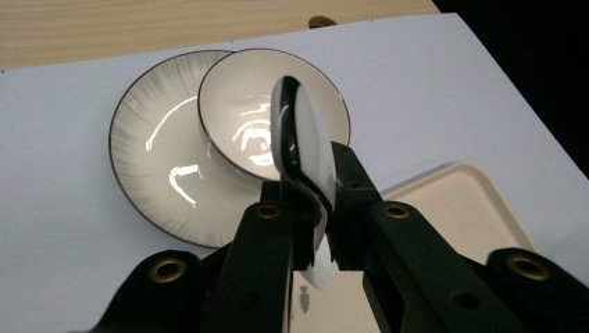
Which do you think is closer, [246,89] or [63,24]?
[246,89]

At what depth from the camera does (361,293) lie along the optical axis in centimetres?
25.6

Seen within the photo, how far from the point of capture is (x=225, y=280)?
5.6 cm

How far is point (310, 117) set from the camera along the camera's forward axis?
81 millimetres

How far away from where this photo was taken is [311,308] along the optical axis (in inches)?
9.40

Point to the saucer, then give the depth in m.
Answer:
(160, 167), 0.243 m

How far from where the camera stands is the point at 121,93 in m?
0.268

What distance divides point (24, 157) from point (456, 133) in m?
0.434

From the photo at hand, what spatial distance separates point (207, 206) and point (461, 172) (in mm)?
282

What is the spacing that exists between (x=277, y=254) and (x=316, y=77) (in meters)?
0.209

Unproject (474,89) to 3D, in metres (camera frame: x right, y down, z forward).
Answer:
(0.254, -0.109, 0.422)

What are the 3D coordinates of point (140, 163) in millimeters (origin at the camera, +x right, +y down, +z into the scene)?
(-121, -3, 236)

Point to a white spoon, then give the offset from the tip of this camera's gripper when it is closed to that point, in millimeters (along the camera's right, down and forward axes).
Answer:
[302,139], offset (-8, -9, -36)

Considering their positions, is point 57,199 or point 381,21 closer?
point 57,199

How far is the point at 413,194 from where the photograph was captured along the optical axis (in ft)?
1.028

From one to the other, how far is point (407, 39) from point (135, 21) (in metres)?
0.344

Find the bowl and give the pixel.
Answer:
(236, 103)

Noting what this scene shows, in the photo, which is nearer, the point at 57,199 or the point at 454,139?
the point at 57,199

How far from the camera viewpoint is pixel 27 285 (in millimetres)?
195

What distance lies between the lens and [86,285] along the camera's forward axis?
0.670 ft
